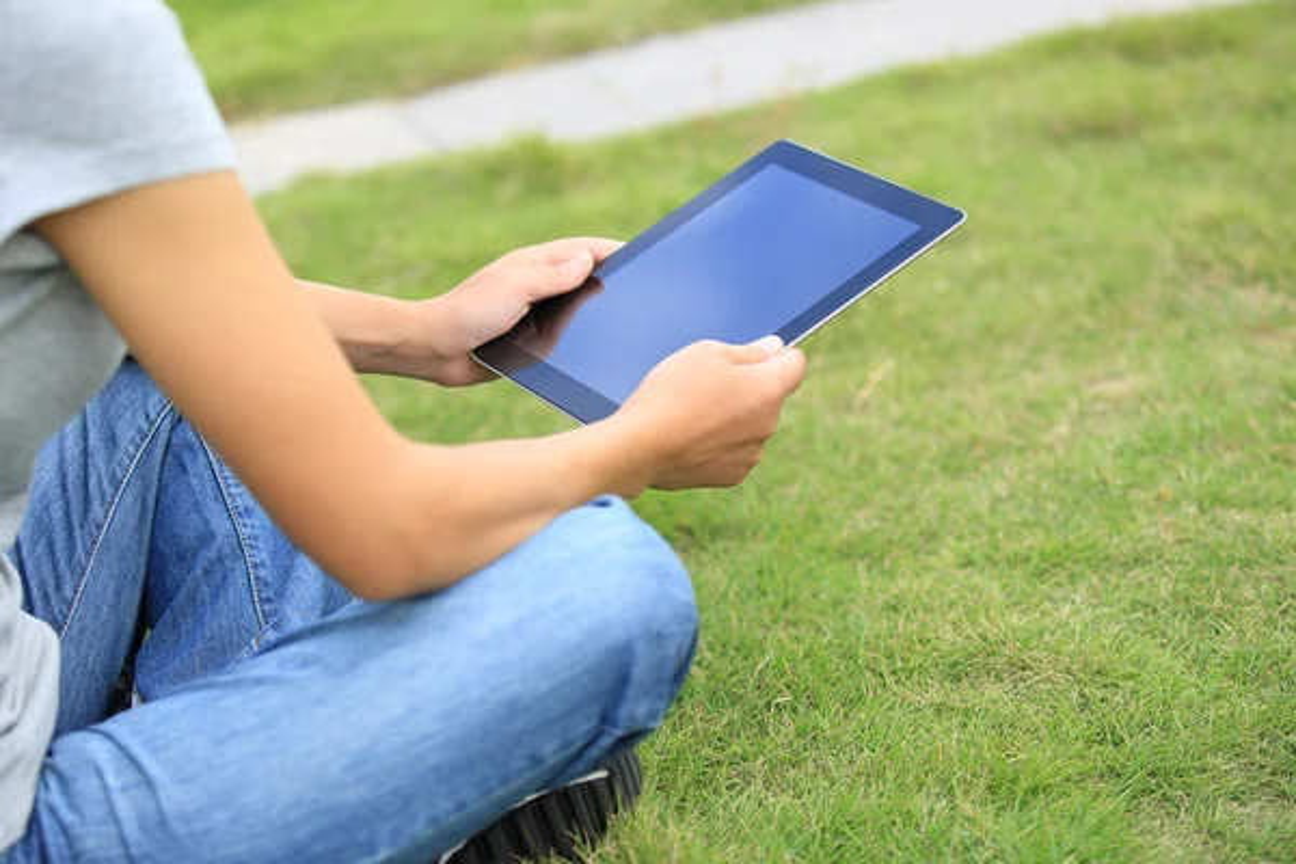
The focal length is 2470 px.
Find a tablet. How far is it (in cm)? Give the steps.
Position in the image: (720, 275)
Opposite edges: (500, 374), (927, 197)
Span in the image = sqrt((927 - 500)^2 + (374 - 197)^2) = 462 px
Physical span: about 26.5 cm
Depth = focal length * physical span / span in the image = 2470 * 26.5 / 462 = 141.7 cm
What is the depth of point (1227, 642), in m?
1.499
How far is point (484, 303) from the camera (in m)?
1.417
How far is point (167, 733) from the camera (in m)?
1.164
